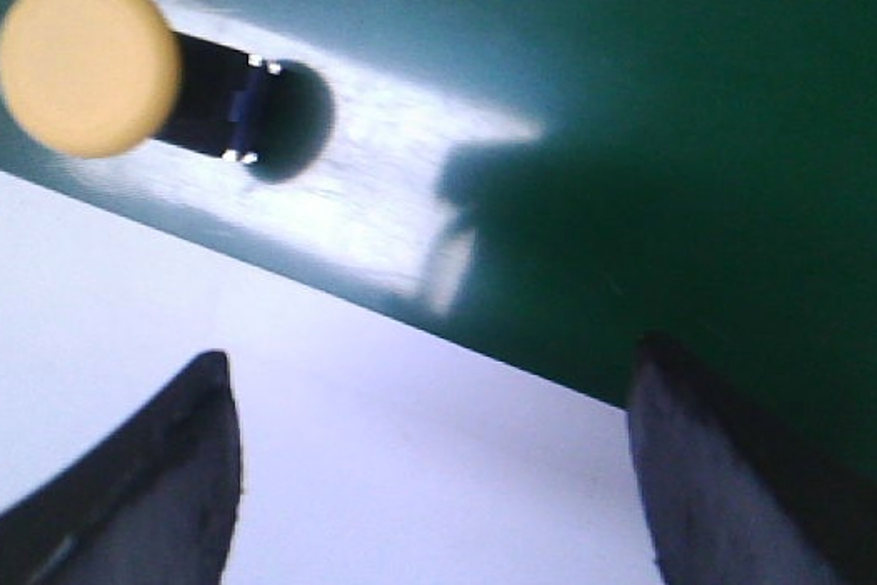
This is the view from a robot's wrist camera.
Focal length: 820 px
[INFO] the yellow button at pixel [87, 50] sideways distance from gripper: 6.8 cm to the left.
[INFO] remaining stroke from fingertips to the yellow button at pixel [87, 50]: 5.8 cm.
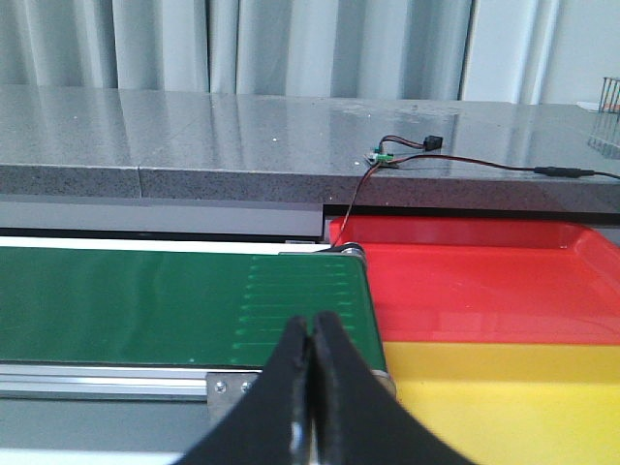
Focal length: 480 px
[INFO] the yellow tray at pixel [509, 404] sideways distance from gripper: 14.5 cm to the right.
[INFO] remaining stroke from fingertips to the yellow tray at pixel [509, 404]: 19.0 cm.
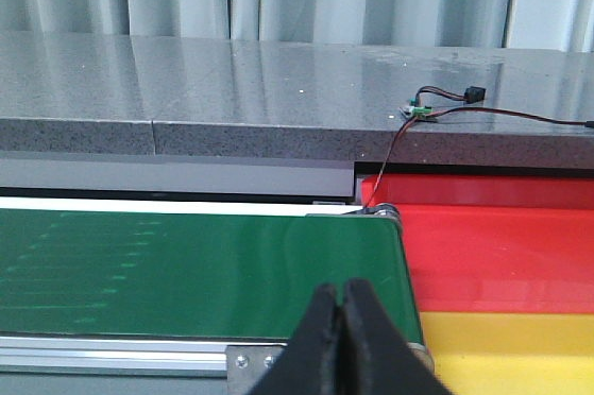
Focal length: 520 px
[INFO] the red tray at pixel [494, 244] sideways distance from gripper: 15.2 cm to the right.
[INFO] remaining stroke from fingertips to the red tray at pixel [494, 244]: 37.2 cm.
